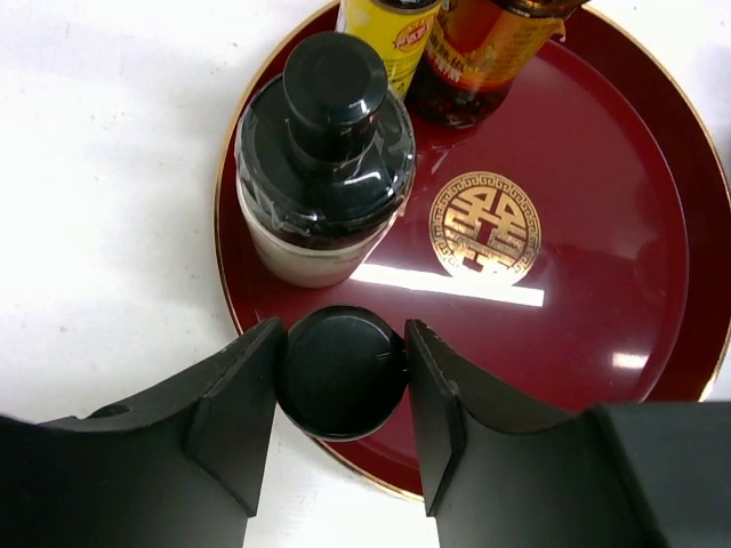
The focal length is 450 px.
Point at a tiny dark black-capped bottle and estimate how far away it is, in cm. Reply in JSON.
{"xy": [340, 377], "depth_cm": 13.1}
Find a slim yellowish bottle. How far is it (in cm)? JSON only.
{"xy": [386, 34], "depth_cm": 16.9}
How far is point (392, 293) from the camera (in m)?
0.248
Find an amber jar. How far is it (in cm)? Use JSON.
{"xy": [486, 57], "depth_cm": 20.1}
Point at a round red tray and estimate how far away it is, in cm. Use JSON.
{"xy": [640, 228], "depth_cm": 27.8}
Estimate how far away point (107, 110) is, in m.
0.240
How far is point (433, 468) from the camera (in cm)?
9.8
